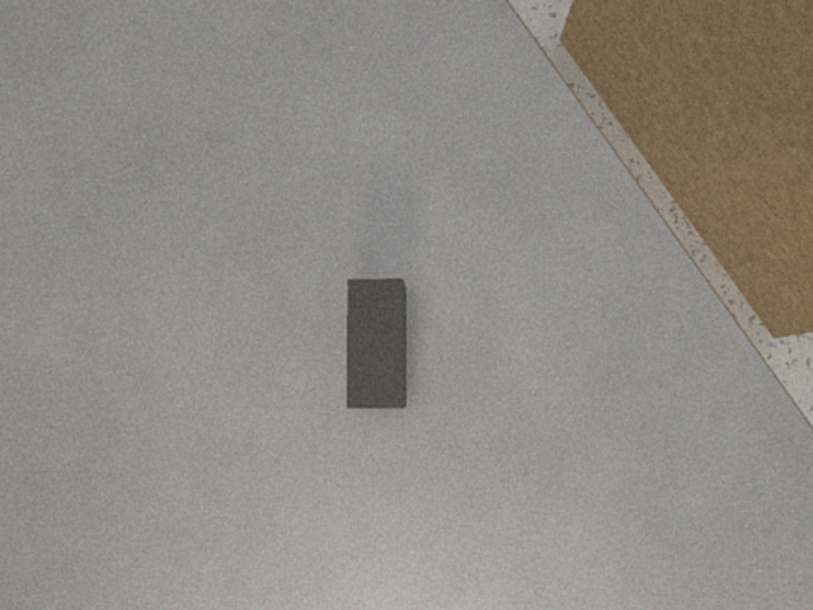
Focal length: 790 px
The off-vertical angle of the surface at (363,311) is 90 deg.
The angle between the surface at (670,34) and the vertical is 0 deg.
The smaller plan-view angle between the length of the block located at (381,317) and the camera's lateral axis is 90 deg.
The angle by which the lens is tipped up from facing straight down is 7 deg.
